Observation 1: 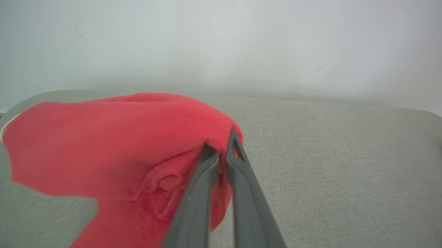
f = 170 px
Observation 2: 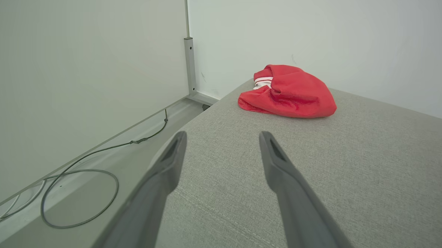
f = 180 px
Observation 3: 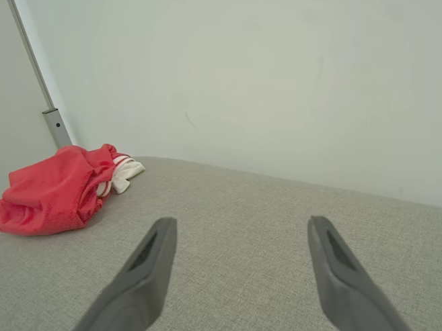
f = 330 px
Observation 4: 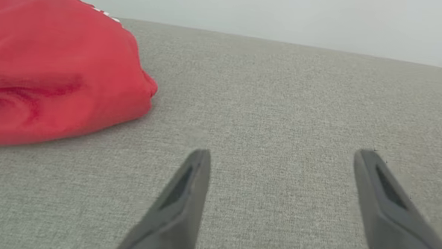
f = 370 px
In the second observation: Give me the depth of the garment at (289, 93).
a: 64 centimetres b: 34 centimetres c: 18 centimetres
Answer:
b
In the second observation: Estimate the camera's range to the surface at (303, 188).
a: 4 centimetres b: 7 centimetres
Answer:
b
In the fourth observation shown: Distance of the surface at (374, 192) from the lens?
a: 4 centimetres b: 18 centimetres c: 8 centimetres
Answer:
c
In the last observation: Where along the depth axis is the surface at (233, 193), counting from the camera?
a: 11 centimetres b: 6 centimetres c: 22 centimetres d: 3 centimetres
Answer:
c
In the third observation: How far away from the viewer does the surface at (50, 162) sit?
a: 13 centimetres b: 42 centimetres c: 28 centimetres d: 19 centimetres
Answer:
b
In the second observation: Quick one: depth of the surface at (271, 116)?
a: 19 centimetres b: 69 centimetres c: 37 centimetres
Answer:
c
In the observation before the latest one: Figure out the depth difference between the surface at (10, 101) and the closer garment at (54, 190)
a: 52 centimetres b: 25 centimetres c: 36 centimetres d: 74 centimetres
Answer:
a
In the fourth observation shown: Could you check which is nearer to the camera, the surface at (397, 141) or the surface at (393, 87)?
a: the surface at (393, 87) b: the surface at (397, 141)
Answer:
b
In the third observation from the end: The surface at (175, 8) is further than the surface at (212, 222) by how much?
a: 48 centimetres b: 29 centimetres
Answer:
a
